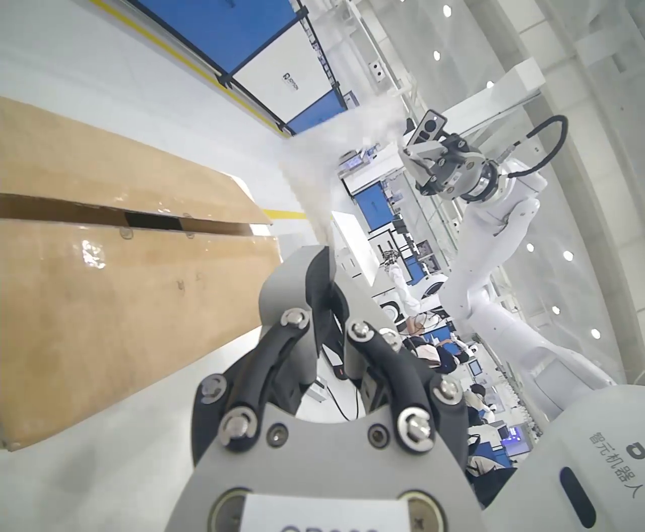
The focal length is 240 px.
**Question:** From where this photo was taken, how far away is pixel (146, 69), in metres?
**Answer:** 1.529 m

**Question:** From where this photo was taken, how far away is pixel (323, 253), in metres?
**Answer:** 0.122 m

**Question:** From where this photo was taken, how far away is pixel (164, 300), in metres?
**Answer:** 0.196 m

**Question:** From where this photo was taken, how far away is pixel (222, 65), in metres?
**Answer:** 2.336 m

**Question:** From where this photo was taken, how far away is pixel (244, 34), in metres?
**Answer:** 2.126 m

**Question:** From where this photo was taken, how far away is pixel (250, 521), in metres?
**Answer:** 0.046 m

